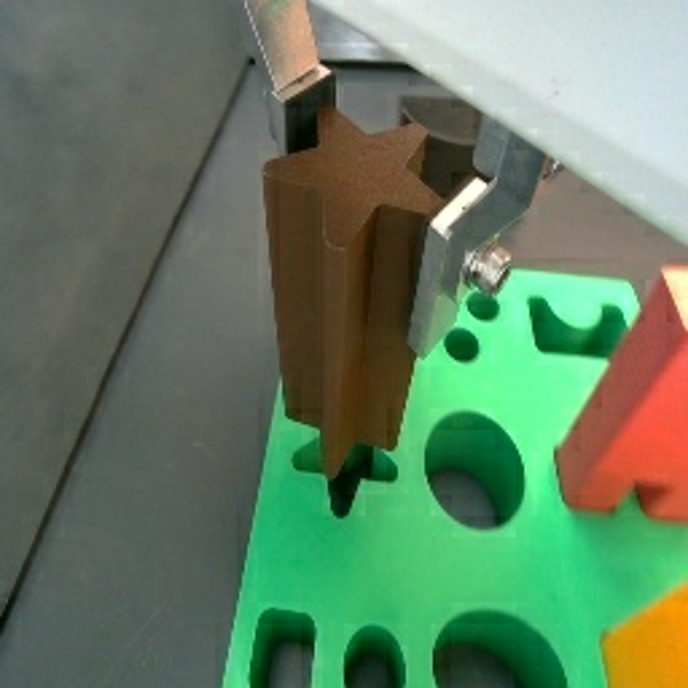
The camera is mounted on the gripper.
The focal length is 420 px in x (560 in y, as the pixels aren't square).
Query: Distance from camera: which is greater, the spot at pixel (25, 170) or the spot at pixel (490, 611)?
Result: The spot at pixel (25, 170)
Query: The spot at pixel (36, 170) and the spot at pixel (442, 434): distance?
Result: ~32.3 cm
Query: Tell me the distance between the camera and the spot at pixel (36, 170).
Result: ~31.0 cm
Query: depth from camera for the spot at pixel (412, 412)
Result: ~23.9 cm
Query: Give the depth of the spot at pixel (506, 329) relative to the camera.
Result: ~26.8 cm
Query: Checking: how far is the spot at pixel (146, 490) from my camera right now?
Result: ~27.2 cm
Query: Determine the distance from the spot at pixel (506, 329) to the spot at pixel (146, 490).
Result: ~24.5 cm
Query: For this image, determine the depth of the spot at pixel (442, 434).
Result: ~24.6 cm
